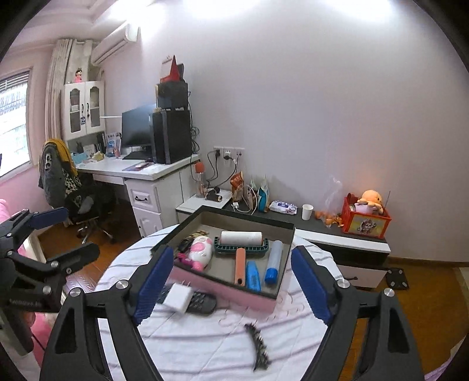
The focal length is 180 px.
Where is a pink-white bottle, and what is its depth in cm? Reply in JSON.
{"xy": [201, 249], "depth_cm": 38.3}
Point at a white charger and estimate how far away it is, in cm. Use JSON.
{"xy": [177, 297], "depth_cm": 27.7}
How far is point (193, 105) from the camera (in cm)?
123.9
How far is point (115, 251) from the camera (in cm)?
135.6
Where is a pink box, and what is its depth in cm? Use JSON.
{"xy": [223, 285], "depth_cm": 29.3}
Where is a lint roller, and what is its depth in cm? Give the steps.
Pixel: (241, 237)
Edges: (218, 238), (263, 239)
Apparent size = sqrt((263 - 218)^2 + (239 - 238)^2) = 45 px
Actual size: about 10.6 cm
Distance = focal length * actual size / apparent size = 180 * 10.6 / 45 = 42.4 cm
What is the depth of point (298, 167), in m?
1.13
